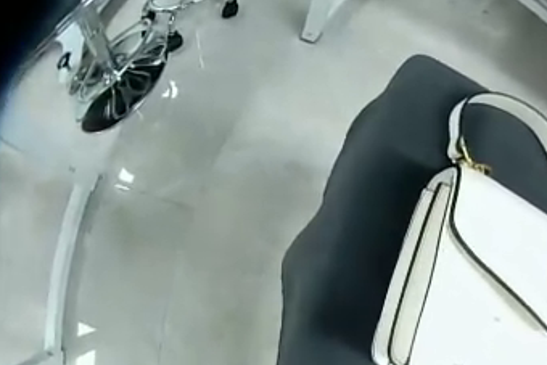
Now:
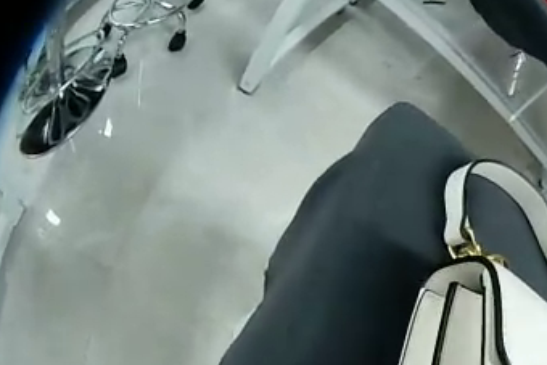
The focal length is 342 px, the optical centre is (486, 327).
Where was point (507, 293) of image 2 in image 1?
[468, 185]
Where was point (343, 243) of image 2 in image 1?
[366, 162]
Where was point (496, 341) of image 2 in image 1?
[450, 219]
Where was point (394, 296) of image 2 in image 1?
[409, 199]
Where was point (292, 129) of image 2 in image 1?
[359, 68]
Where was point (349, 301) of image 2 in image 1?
[370, 200]
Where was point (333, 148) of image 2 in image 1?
hidden
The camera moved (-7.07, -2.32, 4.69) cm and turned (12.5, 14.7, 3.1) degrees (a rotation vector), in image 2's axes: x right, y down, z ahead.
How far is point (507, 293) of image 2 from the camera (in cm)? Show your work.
Match in image 1: (468, 185)
Lens distortion: too large to triangulate
Depth by eye: about 13.8 cm
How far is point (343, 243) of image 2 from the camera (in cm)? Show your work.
Match in image 1: (366, 162)
Lens distortion: too large to triangulate
Depth by eye: about 14.5 cm
